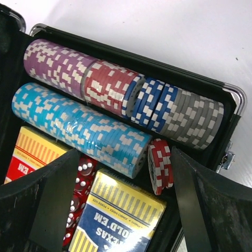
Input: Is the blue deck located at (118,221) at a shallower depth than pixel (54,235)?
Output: no
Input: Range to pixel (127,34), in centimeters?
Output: 20.6 cm
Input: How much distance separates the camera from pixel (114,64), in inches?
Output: 6.8 in
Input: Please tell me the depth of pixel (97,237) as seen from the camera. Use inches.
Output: 7.3 in
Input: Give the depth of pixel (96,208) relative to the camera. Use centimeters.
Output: 18.4 cm
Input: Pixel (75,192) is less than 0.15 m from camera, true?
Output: no
